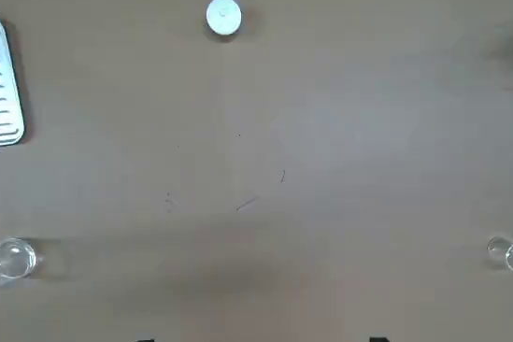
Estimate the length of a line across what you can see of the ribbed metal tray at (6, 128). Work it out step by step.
Actual size ≈ 17.4 cm
Edges: (5, 33), (5, 144)
Size in the image = 144 - 33 = 111 px
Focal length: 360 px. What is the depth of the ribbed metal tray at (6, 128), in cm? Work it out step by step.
Depth = focal length * actual size / size in the image = 360 * 17.4 / 111 = 56.4 cm
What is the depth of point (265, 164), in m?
0.599
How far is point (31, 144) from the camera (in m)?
0.597
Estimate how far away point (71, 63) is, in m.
0.580
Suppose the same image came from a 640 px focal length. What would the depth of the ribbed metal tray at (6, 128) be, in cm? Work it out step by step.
Depth = focal length * actual size / size in the image = 640 * 17.4 / 111 = 100.3 cm
